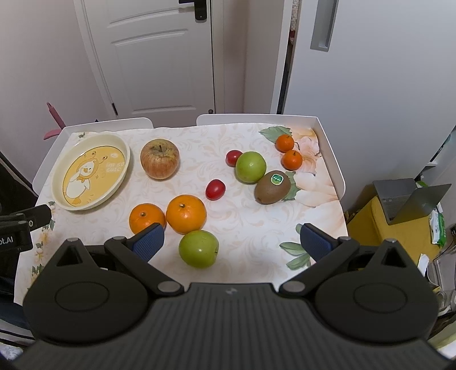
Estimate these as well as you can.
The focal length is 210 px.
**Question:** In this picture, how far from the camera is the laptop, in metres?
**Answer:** 0.716 m

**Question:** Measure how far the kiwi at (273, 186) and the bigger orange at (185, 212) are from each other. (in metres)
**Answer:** 0.142 m

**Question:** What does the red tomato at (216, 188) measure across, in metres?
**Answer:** 0.030 m

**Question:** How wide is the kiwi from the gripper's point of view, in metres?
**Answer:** 0.064 m

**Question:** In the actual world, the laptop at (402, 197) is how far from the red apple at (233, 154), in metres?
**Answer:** 0.842 m

